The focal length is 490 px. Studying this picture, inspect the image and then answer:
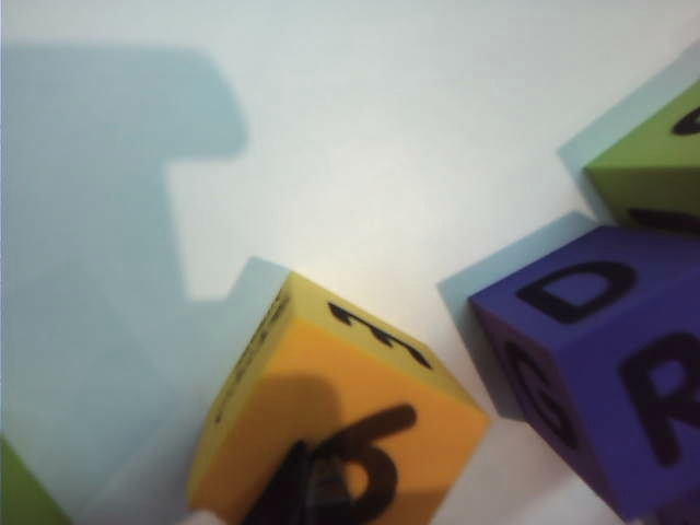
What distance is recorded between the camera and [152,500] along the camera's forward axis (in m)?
0.149

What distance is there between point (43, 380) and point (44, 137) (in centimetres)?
6.6

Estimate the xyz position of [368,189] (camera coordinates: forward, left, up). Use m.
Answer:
(0.145, -0.003, 0.022)

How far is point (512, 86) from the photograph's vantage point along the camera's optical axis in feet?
0.482

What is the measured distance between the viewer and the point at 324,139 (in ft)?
0.461

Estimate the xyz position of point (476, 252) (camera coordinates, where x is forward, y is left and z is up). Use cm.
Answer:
(15.3, -3.6, 0.4)

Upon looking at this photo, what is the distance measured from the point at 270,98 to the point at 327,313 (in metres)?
0.064

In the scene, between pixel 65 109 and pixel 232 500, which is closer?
pixel 232 500

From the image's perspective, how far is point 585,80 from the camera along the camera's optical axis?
150mm

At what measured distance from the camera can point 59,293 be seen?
13.6 cm

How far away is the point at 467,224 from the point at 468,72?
1.73 inches

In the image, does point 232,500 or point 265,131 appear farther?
point 265,131

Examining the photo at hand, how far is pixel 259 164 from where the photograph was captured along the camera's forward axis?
0.456ft

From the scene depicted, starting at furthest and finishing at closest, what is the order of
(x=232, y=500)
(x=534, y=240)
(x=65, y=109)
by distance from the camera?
(x=534, y=240)
(x=65, y=109)
(x=232, y=500)

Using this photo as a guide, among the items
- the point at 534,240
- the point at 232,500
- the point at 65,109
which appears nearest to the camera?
the point at 232,500

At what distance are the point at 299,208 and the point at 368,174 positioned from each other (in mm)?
22

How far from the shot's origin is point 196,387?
146 millimetres

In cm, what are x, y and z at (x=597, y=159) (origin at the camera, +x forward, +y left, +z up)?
(15.3, -7.3, 3.2)

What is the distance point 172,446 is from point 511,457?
0.108 metres

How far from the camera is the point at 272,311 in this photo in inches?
5.17

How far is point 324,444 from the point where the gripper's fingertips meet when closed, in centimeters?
0.4

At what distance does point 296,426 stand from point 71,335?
0.265ft

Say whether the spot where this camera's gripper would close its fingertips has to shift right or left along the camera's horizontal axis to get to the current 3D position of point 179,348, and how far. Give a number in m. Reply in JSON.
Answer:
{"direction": "left", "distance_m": 0.042}

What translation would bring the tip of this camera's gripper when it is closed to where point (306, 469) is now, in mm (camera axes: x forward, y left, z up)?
(-8, 0, 2)

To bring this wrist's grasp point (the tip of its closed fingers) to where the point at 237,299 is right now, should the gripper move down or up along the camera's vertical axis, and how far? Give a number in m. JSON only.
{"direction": "up", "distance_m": 0.028}

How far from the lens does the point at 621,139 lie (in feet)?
0.503
